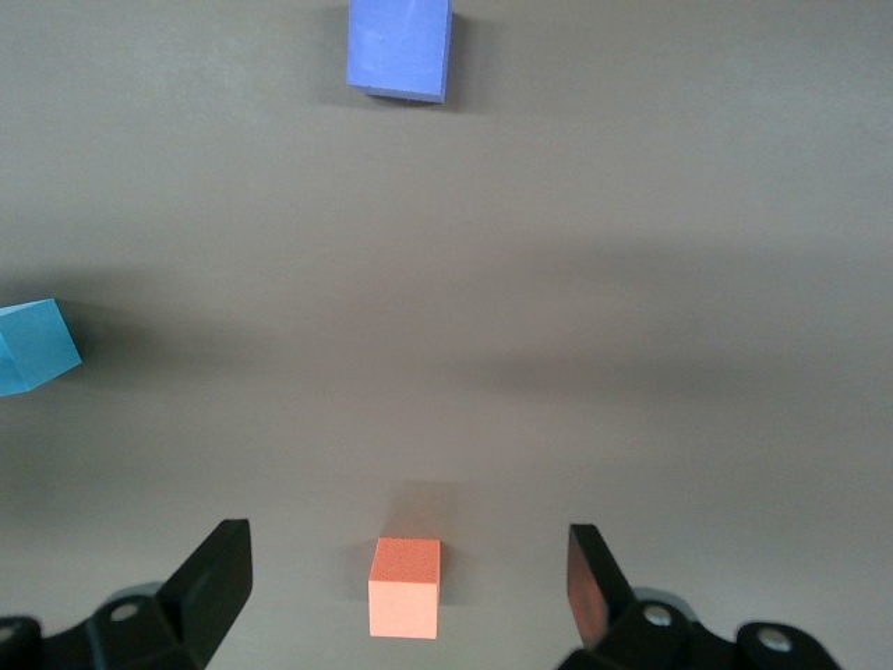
> What's the depth of the orange block at column 405, row 588 in this frame (cm)? Round it. Format: JSON
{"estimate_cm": 47}
> Give your best guess for how wide the orange block at column 405, row 588 is. Report lengths in cm. Round it. Format: JSON
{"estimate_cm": 6}
